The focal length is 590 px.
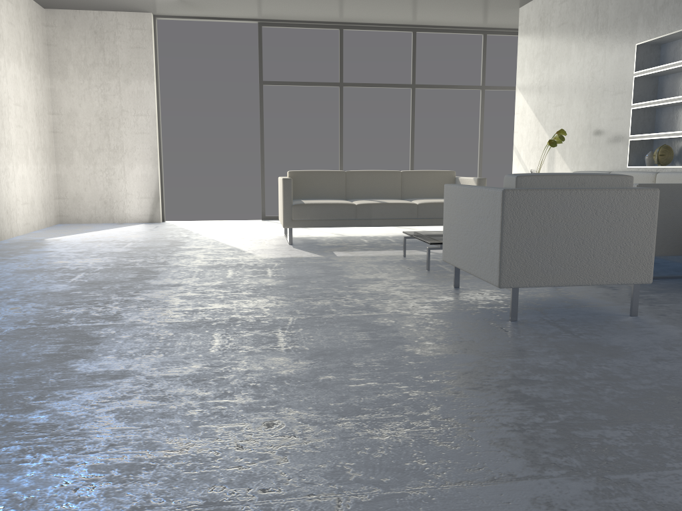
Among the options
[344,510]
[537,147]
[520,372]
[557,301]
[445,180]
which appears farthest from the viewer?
[537,147]

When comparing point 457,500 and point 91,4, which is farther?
point 91,4

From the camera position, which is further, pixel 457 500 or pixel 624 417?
pixel 624 417

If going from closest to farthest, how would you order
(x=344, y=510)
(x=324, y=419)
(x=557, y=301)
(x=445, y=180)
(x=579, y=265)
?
(x=344, y=510)
(x=324, y=419)
(x=579, y=265)
(x=557, y=301)
(x=445, y=180)

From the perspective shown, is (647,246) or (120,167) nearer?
(647,246)

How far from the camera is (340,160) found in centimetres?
775

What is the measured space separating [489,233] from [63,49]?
6.22 m

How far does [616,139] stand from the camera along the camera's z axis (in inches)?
199

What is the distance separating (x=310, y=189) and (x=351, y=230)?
34.4 inches

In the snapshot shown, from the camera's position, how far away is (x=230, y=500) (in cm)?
123

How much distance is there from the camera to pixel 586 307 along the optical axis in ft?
9.62

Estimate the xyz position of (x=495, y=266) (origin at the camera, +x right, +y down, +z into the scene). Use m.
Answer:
(0.69, 0.05, 2.64)

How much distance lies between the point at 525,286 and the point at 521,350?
47 cm

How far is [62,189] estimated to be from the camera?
23.4ft

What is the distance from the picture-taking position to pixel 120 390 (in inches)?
72.0

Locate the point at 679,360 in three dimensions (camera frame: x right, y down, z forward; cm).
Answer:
(121, 38, 212)

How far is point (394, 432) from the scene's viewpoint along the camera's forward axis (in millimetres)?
1541

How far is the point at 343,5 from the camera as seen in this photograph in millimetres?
6687

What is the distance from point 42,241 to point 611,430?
17.3 ft

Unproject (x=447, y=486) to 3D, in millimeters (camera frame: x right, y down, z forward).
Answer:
(232, 502, 1282)

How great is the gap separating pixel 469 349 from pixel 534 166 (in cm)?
476

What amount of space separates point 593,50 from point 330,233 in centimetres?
301

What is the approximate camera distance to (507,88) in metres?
7.95
